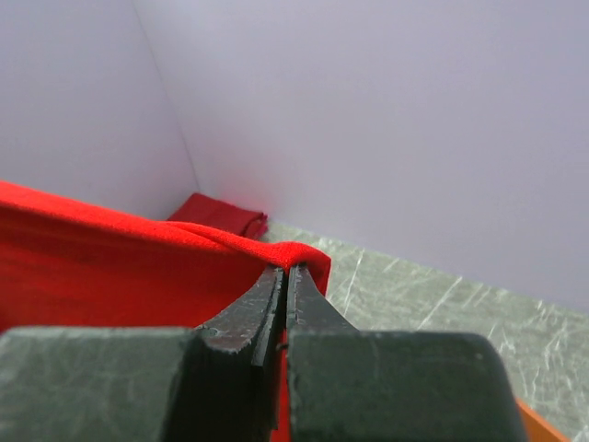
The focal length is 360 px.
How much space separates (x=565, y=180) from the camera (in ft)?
1.970

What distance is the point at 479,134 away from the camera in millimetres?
630

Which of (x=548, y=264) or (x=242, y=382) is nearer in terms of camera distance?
(x=242, y=382)

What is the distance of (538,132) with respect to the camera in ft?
1.903

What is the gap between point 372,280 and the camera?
856 mm

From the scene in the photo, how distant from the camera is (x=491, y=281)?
2.624 feet

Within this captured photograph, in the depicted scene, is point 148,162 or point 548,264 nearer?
point 548,264

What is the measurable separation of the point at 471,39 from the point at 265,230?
2.186 feet

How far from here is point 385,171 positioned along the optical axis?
2.549 ft

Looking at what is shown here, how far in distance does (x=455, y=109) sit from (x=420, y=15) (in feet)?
0.539

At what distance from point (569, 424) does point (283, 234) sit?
0.717 metres

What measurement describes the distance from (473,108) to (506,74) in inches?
2.78

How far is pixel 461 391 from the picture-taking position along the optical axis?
0.030m

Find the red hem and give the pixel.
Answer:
[184,253]

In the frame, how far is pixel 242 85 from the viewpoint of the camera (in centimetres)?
83.9

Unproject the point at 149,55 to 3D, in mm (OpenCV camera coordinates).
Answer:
(-395, -424, 930)

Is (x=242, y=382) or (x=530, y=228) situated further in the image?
(x=530, y=228)

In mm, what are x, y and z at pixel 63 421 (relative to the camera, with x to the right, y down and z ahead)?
(-19, 16, 29)
